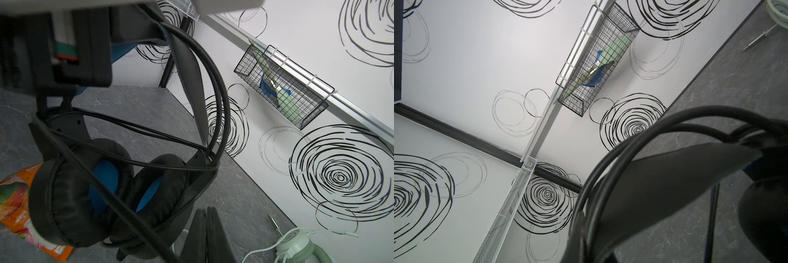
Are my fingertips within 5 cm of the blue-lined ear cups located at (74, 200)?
no
